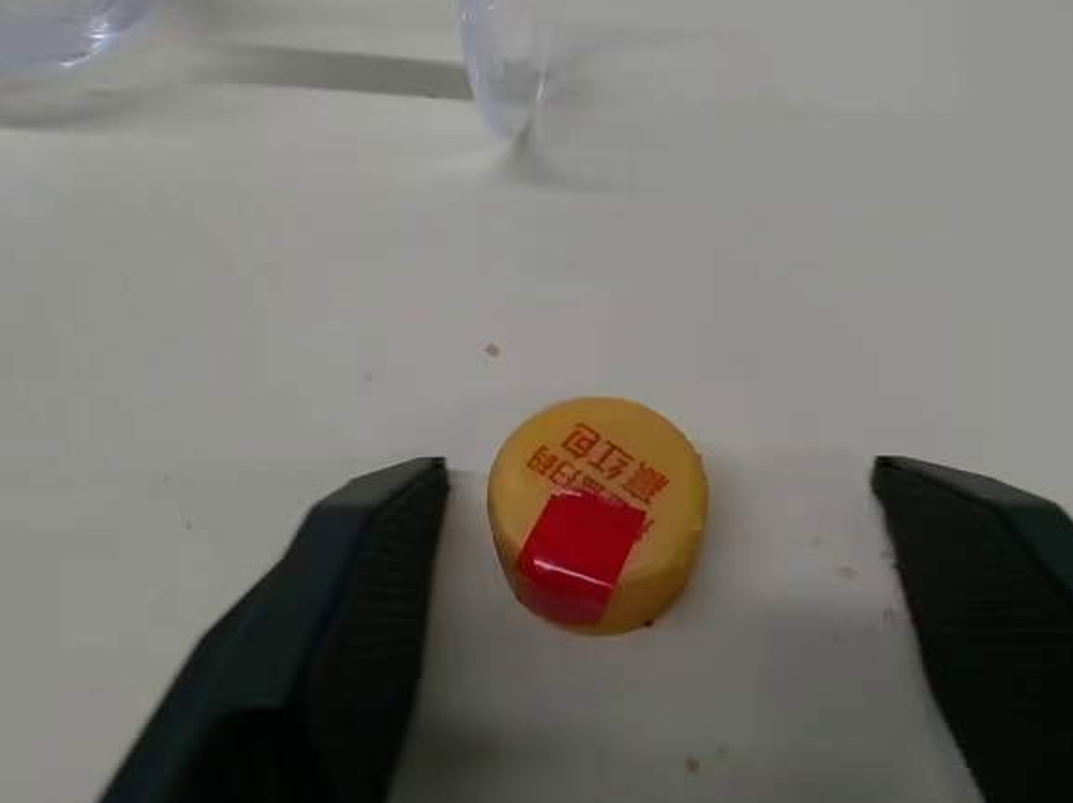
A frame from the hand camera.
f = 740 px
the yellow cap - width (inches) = 1.1
